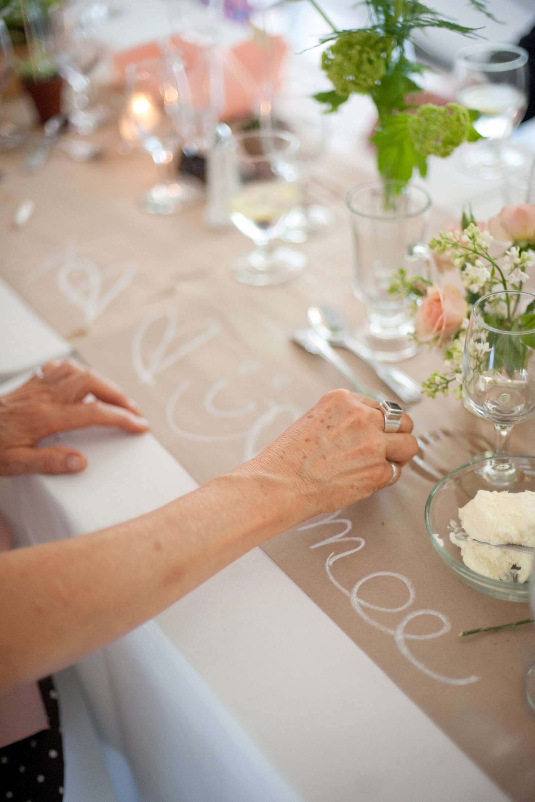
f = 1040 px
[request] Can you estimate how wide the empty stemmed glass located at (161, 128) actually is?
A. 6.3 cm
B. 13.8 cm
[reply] A. 6.3 cm
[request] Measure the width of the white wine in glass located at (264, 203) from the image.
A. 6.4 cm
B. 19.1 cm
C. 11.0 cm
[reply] A. 6.4 cm
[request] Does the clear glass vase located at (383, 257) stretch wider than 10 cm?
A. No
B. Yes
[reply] A. No
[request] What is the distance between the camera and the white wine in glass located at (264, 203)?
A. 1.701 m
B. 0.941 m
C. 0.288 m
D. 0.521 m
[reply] B. 0.941 m
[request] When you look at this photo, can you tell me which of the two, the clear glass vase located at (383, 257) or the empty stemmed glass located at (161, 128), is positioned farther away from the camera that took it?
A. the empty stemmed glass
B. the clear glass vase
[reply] A. the empty stemmed glass
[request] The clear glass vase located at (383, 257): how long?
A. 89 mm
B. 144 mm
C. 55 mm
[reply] B. 144 mm
